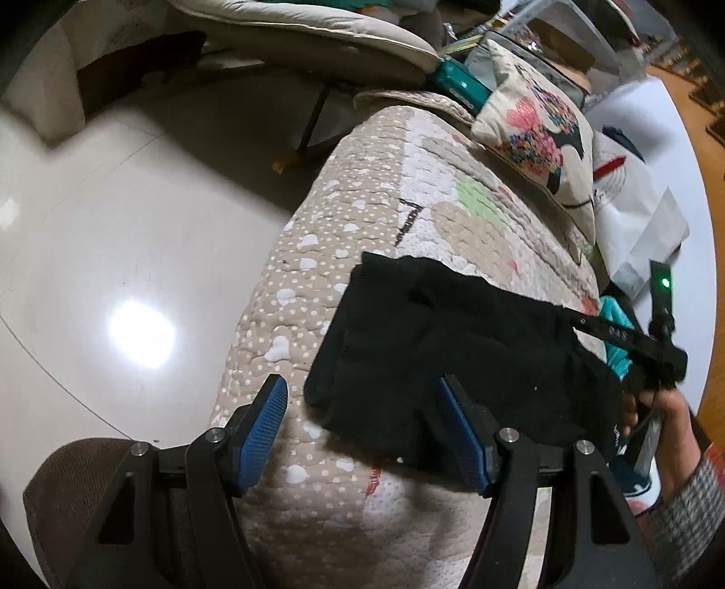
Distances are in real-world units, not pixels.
(1) Please determine how far apart the spot at 182,241 and the spot at 387,330 are.
Solution: The spot at 182,241 and the spot at 387,330 are 499 mm apart.
(2) Which would the camera see as farther away: the quilted bedspread at 362,203 or the spot at 353,77? Don't guess: give NOT_FOUND if it isn't shown.
Solution: For the quilted bedspread at 362,203 versus the spot at 353,77, the deeper object is the spot at 353,77.
(3) Find the distance between the spot at 493,367 and the camera.
Solution: The distance from the camera to the spot at 493,367 is 185 mm.
